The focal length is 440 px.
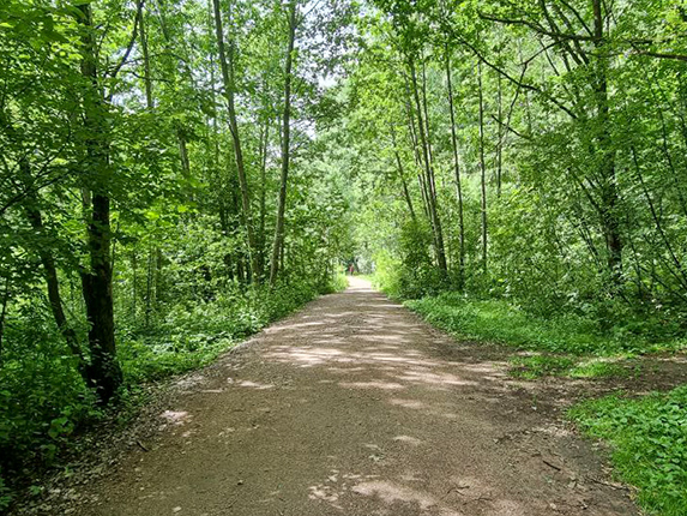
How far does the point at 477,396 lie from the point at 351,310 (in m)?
9.62

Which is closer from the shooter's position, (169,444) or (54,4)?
(54,4)

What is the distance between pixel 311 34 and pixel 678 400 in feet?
46.6

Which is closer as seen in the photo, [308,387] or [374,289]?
[308,387]

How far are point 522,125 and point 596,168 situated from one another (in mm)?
7281

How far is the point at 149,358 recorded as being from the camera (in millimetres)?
7857

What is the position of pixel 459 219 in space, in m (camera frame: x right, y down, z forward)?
(4.52, -1.61, 17.32)

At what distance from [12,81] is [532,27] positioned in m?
8.41

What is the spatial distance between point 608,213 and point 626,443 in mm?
5295

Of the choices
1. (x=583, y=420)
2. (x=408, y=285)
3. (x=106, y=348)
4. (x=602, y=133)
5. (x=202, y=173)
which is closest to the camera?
(x=583, y=420)

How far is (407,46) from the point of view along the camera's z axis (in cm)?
772

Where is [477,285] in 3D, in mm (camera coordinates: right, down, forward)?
(4356, 794, 14607)

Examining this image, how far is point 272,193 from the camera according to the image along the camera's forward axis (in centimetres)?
1973

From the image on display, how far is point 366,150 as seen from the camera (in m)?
20.8

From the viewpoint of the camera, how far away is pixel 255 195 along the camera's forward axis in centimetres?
1838

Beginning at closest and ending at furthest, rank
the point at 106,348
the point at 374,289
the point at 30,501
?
the point at 30,501 → the point at 106,348 → the point at 374,289

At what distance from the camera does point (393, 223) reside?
27.0 meters

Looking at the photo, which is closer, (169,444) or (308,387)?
(169,444)

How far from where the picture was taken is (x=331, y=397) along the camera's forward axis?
5946 millimetres

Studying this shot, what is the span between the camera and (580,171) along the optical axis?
8290 mm

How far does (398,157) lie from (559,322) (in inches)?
482

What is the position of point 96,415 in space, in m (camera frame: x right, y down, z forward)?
(-2.88, 1.80, 5.29)

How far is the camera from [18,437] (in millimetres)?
4113
